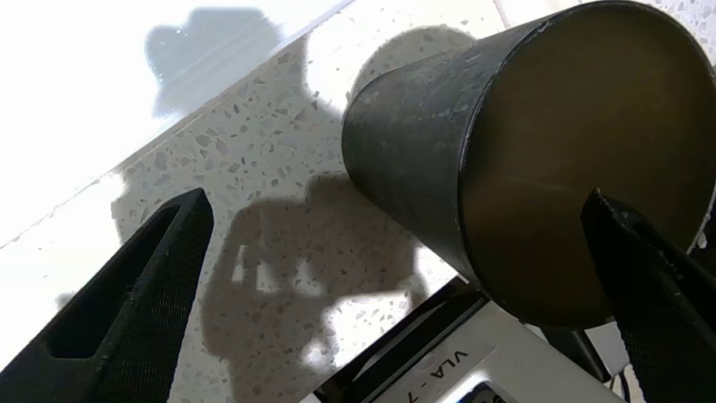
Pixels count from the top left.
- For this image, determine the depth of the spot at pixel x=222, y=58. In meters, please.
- Depth: 0.207m.
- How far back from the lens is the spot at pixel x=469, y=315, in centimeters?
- The spot at pixel x=469, y=315 sits about 44.4cm away.
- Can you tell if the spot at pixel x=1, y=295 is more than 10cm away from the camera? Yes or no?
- Yes.
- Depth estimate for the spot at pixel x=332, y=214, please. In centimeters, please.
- The depth is 22.0cm.
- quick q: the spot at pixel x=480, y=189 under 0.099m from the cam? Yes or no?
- No.
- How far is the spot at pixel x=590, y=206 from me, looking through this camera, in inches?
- I'd estimate 5.4in.
